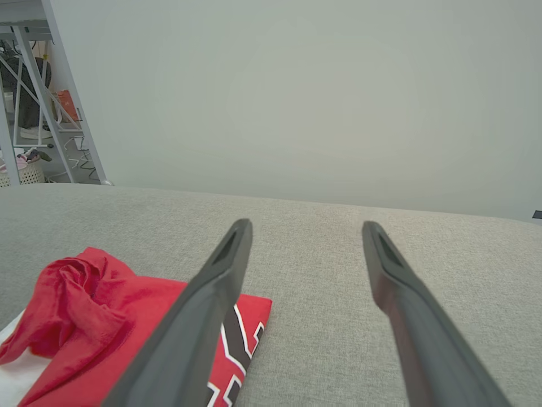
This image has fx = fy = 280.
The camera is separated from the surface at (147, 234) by 38 centimetres.
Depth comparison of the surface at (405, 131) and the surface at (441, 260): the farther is the surface at (405, 131).
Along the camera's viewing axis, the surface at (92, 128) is 81 centimetres out.
